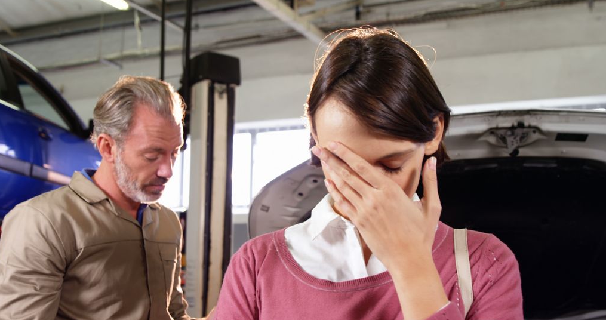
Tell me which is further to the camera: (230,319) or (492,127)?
(492,127)

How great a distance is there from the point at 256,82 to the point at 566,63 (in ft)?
13.0

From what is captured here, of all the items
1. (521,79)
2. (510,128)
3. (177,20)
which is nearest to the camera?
(510,128)

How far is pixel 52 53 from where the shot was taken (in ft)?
28.1

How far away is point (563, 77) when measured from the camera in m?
6.04

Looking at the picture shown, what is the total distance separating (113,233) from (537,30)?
581 centimetres

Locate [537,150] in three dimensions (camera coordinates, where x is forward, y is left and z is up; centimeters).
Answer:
(176, -78, 3)

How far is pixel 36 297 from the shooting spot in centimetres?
148

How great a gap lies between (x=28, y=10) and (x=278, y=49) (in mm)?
3619

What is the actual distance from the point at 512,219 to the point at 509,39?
482 centimetres

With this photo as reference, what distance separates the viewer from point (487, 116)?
1697 mm

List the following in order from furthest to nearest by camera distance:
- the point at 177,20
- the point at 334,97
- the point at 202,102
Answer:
1. the point at 177,20
2. the point at 202,102
3. the point at 334,97

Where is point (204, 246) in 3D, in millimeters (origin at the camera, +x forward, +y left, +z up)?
(2810, 522, -458)

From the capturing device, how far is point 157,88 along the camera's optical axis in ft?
6.39

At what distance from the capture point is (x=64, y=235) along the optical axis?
1.60 metres

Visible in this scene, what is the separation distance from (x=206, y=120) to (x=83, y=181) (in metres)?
1.13

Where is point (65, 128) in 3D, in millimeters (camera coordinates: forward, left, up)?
(3292, 1469, 194)

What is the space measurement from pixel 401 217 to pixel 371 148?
0.15 meters

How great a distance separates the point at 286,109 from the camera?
726 centimetres

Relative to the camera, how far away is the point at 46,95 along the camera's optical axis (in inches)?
136

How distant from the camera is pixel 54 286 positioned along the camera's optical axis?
5.00ft

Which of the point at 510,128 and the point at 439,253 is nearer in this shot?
the point at 439,253

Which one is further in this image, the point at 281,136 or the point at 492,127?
the point at 281,136
